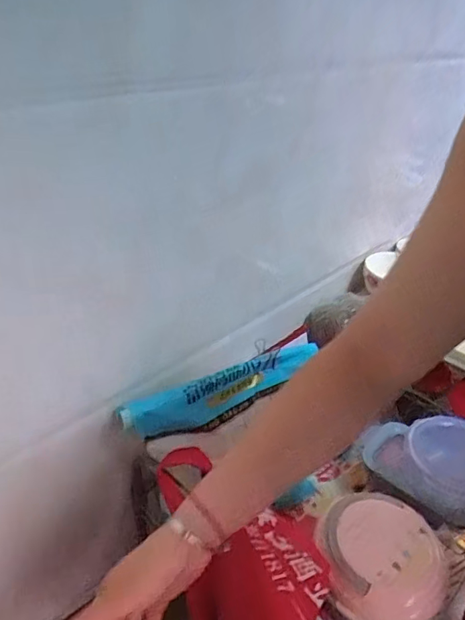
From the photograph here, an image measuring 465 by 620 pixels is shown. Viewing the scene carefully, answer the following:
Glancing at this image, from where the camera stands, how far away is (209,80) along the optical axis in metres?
0.423

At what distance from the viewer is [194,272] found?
1.710 feet

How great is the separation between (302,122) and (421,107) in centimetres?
29.6

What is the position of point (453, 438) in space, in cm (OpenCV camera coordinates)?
(30.0, 17.4, 65.0)

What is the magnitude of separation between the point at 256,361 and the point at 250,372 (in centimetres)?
1.5

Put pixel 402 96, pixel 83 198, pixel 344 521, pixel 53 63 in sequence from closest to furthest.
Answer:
pixel 53 63
pixel 83 198
pixel 344 521
pixel 402 96

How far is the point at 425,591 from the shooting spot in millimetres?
491

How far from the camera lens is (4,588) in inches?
19.89

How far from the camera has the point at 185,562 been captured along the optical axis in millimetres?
390

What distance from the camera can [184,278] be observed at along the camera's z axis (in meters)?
0.516

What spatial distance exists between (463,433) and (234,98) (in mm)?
518

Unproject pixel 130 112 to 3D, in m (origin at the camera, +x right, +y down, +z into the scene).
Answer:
(-0.083, -0.161, 0.390)

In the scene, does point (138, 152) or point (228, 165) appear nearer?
point (138, 152)

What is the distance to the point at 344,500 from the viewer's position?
573mm

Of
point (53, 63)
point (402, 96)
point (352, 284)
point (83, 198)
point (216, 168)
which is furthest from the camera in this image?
point (352, 284)

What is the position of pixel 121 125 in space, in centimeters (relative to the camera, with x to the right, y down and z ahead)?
(-9.2, -15.3, 39.7)

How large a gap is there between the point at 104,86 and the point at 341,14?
295 mm

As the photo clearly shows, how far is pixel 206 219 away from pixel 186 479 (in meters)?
0.273

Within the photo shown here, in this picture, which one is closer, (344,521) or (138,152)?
(138,152)

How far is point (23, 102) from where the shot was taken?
1.045ft

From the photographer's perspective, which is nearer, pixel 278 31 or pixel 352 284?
pixel 278 31

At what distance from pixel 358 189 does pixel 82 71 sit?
1.754ft

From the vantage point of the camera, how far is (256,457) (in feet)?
1.373
